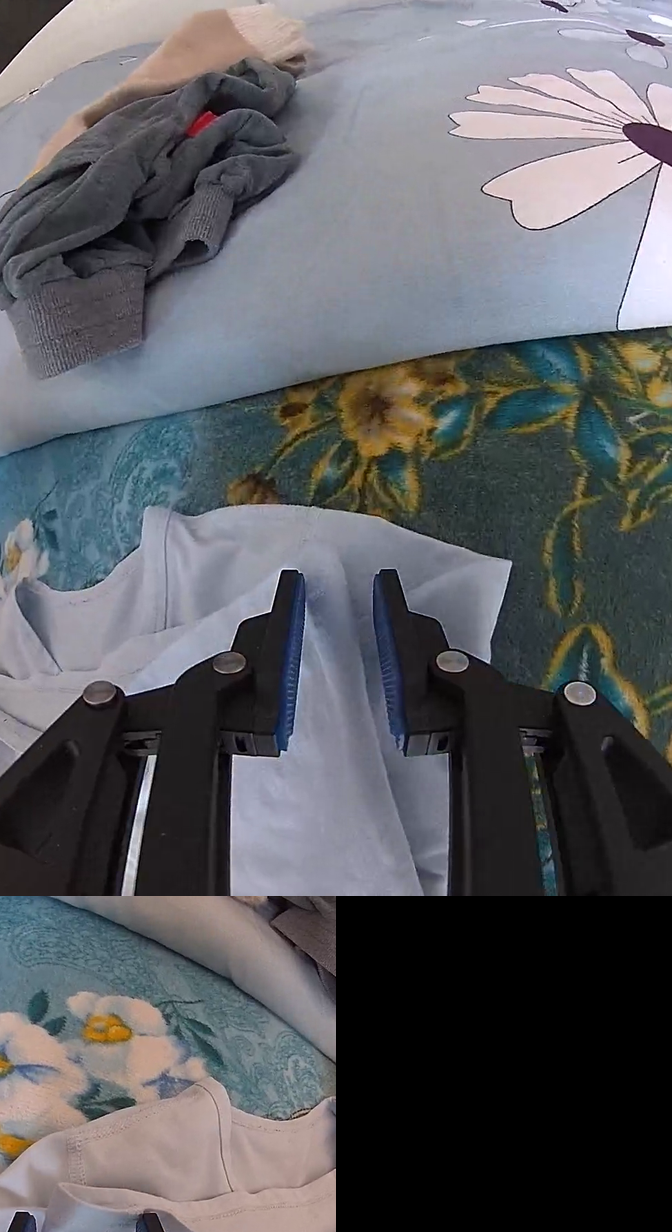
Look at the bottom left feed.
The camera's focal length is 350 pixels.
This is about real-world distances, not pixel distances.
A straight line from the spot at 298,896 to the spot at 149,1054 would be 207 mm long.
Looking at the spot at 16,1010 and the spot at 149,1054, the one further back is the spot at 149,1054.
Comparing how far the spot at 140,1068 and the spot at 156,1229 are from the camera, the nearer is the spot at 156,1229.
Between the spot at 71,975 and the spot at 55,964, the distance is 13 mm.
The distance between the lens and the spot at 298,896 is 266 mm.
Along the camera's viewing axis, the spot at 55,964 is 205 mm out.
The camera is separated from the spot at 71,975 by 206 mm.
